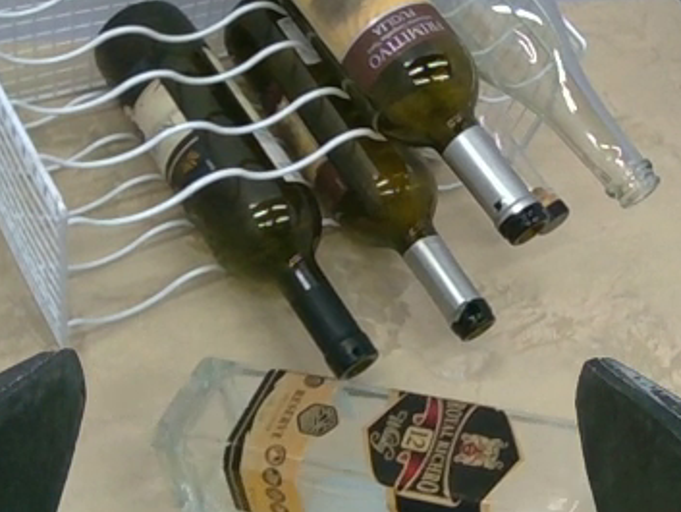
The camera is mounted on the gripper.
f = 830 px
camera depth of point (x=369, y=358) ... 49.2 centimetres
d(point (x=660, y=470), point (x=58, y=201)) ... 33.0 centimetres
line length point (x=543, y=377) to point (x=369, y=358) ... 15.4 centimetres
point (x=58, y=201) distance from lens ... 38.5 centimetres
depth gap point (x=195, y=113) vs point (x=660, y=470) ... 42.0 centimetres
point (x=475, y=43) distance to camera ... 53.2 centimetres
